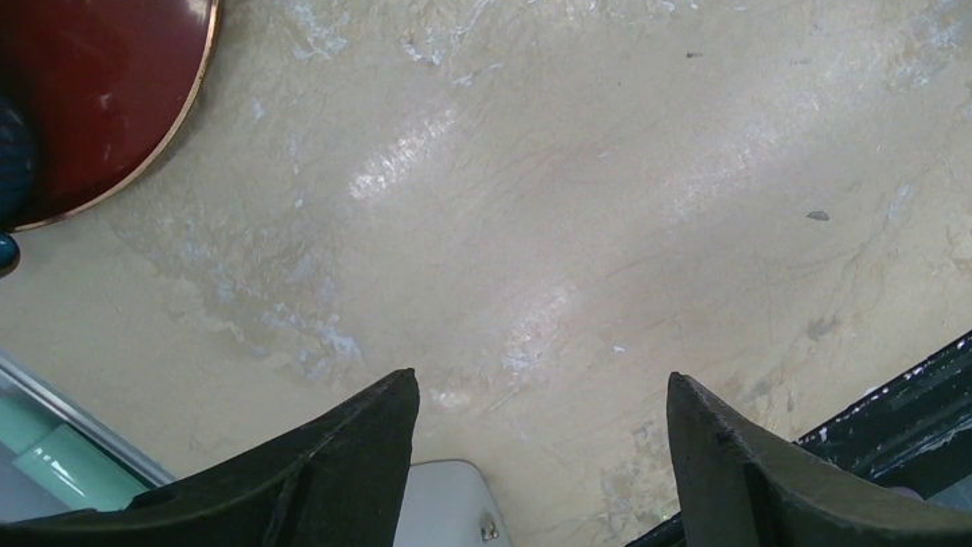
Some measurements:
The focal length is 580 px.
- the red plate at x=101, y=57 depth from viewpoint: 0.28 metres
- the red plate left-right relation to gripper: left
